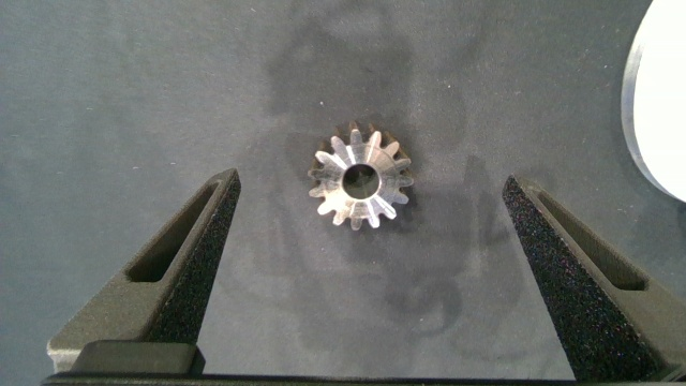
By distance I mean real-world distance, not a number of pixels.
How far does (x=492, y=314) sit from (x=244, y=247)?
14.4cm

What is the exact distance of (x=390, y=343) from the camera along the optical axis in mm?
202

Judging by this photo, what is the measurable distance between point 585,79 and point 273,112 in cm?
14.2

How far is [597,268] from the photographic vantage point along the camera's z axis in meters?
0.082

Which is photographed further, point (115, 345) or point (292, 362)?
point (292, 362)

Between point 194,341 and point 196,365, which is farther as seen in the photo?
point 194,341

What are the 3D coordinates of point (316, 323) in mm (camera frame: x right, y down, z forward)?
(-15, 74, 197)

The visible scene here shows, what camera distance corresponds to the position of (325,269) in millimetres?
185

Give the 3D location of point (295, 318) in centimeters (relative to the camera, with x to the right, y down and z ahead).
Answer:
(-2.7, 7.1, 19.5)

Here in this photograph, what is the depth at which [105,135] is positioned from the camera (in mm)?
159

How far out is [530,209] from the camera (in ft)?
0.356

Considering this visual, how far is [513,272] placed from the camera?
18.9 cm

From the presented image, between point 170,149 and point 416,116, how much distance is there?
0.377 feet

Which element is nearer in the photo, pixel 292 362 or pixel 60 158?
pixel 60 158

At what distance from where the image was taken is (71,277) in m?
0.183

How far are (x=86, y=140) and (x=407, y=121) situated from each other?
0.488 feet

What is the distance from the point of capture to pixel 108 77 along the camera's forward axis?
150 millimetres

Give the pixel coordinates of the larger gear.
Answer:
[362,180]
